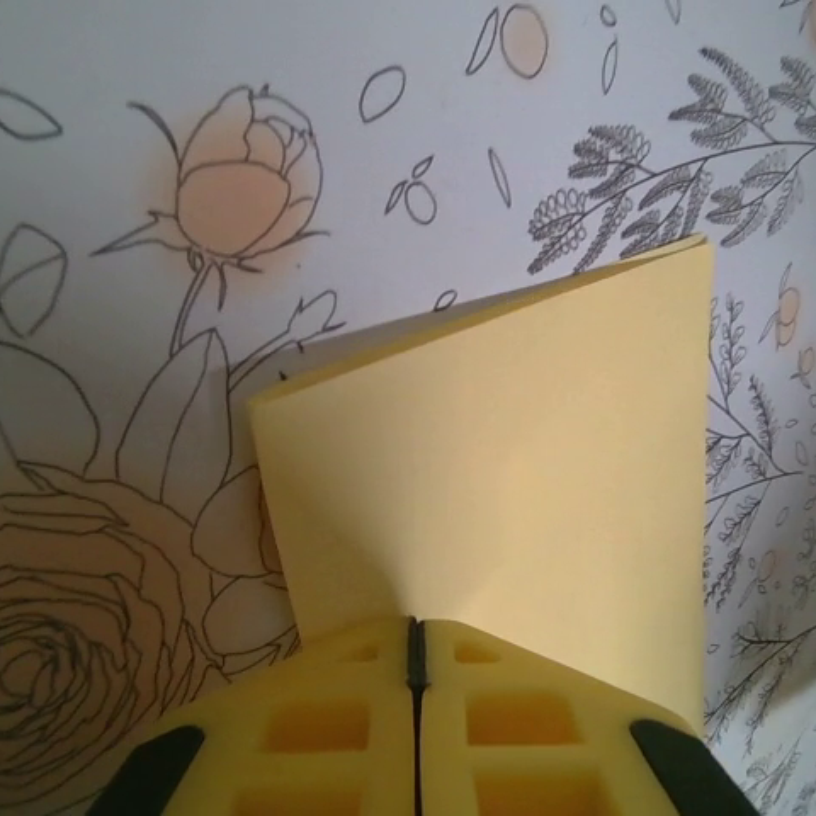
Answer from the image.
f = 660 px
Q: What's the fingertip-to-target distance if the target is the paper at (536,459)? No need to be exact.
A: The paper at (536,459) lies roughly 4 cm from the fingertips.
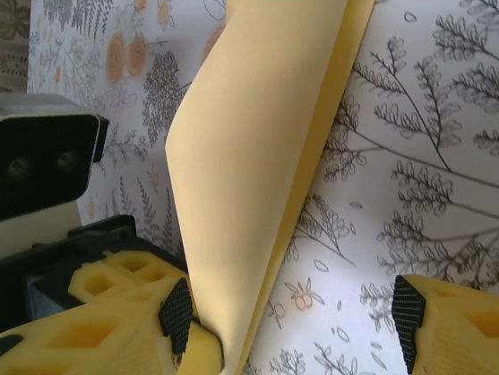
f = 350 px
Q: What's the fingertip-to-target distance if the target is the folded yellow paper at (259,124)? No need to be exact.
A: The folded yellow paper at (259,124) lies roughly 5 cm from the fingertips.
